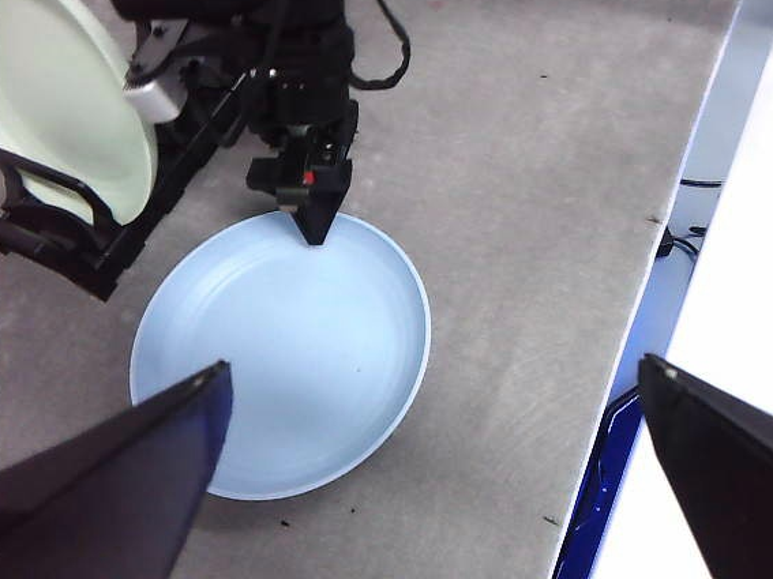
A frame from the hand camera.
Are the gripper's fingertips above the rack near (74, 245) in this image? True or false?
false

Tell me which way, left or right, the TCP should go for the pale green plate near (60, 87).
left

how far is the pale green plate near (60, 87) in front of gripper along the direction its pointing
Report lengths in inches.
approximately 13.1 inches

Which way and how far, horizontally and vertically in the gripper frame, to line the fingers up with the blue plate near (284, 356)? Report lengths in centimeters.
10.5 centimeters to the left and 14.3 centimeters down

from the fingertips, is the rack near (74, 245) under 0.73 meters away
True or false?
true

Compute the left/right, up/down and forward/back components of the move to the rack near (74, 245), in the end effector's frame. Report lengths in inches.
10.7 inches to the left, 3.4 inches down and 12.7 inches forward

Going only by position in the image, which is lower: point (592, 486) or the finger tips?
point (592, 486)

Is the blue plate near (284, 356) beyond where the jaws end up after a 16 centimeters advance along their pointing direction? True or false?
true

